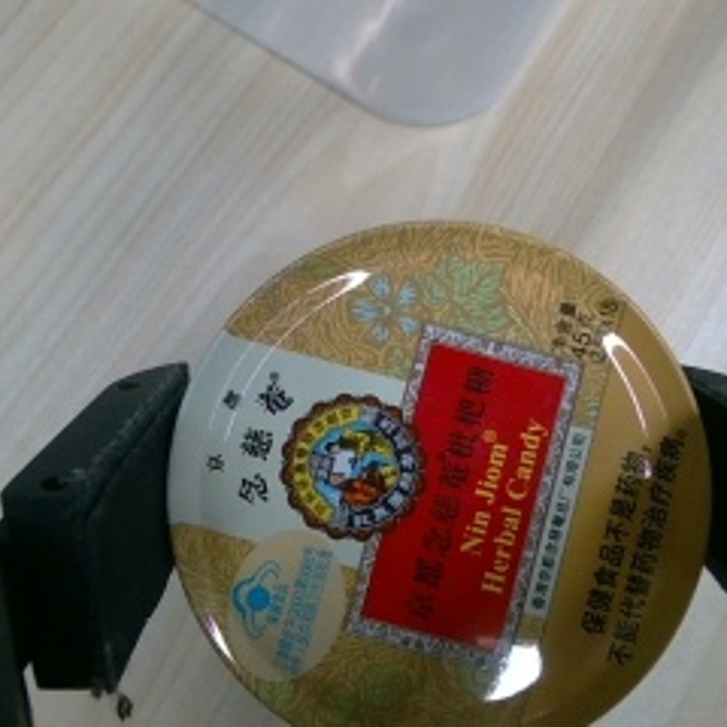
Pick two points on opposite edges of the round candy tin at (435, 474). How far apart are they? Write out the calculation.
True size ≈ 6.7 cm
Edge pixels: (171, 474), (707, 474)
Size in pixels = 707 - 171 = 536 px
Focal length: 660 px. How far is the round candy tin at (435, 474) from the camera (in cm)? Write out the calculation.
Depth = focal length * true size / size in pixels = 660 * 6.7 / 536 = 8.2 cm
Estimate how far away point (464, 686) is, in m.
0.079
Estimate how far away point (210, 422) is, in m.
0.082
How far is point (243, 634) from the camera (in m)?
0.080
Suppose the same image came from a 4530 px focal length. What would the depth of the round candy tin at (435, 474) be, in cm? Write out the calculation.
Depth = focal length * true size / size in pixels = 4530 * 6.7 / 536 = 56.6 cm
